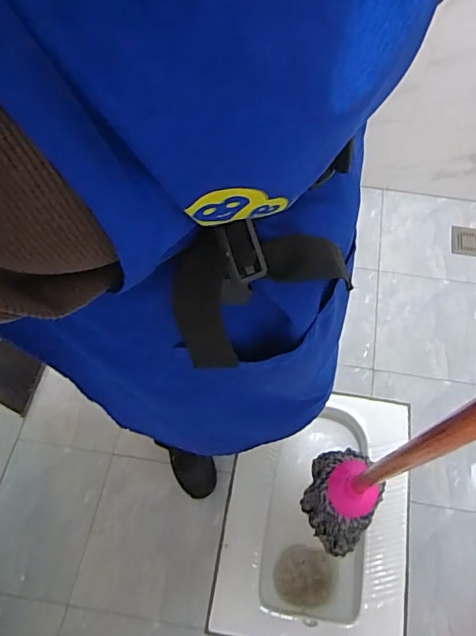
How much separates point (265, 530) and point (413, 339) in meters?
0.575

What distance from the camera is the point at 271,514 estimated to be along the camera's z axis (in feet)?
3.662

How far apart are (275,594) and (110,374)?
883 mm

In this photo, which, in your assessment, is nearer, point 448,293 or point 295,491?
point 295,491

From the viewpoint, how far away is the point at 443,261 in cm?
131.6

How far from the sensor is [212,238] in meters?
0.262

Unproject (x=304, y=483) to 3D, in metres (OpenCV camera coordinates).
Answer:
(0.157, 0.382, 1.168)

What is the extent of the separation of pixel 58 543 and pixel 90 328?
85.9 centimetres

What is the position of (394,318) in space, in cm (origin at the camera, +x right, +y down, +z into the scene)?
(41.2, -0.1, 125.5)

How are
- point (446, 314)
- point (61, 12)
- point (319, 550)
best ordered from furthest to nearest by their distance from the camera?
point (446, 314) → point (319, 550) → point (61, 12)

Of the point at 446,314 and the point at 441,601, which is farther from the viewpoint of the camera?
the point at 446,314

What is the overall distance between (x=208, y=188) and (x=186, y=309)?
99mm

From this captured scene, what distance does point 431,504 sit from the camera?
1.057 metres

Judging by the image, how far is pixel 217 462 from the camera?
1129 millimetres

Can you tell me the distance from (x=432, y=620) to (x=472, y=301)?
0.737 m

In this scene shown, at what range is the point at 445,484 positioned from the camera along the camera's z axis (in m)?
1.075

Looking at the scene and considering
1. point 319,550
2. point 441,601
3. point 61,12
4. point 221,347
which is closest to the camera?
point 61,12

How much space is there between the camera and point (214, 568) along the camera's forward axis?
1045 mm

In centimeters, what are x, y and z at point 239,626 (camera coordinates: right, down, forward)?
(0.8, 58.8, 99.7)

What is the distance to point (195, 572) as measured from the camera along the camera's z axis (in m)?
1.042

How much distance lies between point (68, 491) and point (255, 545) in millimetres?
407

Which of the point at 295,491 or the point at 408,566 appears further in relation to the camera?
the point at 295,491

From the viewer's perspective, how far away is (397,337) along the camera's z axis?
4.049 ft
